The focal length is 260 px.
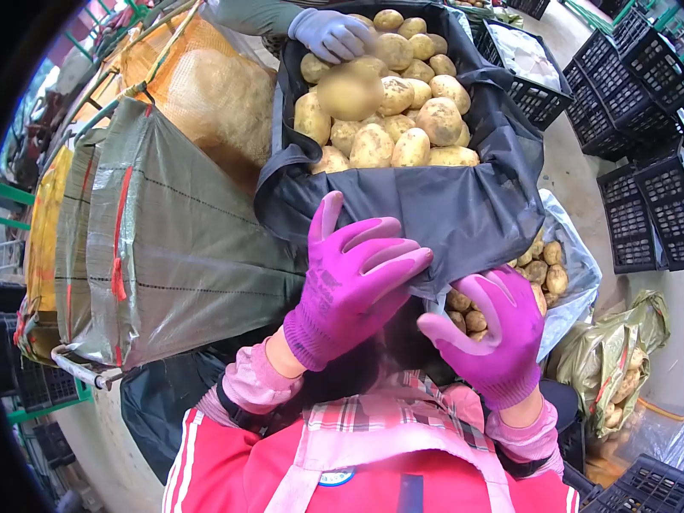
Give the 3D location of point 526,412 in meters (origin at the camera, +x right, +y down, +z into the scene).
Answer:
(0.177, 0.154, 0.176)

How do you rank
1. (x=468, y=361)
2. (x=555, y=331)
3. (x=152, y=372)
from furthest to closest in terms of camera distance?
(x=152, y=372), (x=555, y=331), (x=468, y=361)

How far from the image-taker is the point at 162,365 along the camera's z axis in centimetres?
61.1

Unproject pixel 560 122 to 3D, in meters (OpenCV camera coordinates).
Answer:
(1.078, -0.741, 0.865)

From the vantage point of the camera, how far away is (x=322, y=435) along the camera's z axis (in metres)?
0.22

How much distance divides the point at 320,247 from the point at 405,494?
0.780 ft

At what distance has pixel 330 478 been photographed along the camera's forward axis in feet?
0.54

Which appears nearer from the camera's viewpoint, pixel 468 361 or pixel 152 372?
pixel 468 361

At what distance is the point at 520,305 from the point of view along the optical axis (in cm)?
16.8

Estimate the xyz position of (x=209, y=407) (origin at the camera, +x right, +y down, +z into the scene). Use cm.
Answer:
(-17.9, 18.4, 26.5)

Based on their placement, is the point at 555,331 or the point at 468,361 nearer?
the point at 468,361

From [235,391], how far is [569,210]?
1.25 metres

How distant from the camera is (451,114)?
31.6cm

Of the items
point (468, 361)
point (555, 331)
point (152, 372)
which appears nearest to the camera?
point (468, 361)

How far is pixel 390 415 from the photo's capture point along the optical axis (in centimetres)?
24.1

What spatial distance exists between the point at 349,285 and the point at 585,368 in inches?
27.93

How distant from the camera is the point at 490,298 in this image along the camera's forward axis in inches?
6.68

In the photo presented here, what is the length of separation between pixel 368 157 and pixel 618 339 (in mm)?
749

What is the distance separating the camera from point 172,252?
0.29 m

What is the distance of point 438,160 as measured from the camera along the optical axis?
350 mm

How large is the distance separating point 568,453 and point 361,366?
36.51 inches

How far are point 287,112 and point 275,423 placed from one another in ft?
1.41
